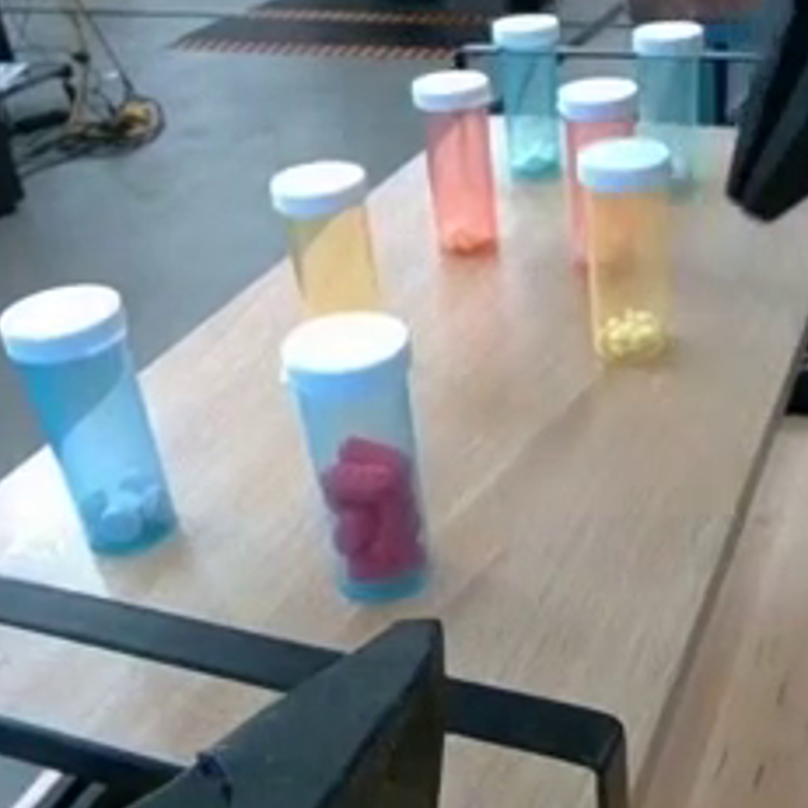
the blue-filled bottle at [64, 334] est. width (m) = 0.023
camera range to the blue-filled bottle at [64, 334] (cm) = 24.3
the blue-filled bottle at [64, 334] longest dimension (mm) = 63
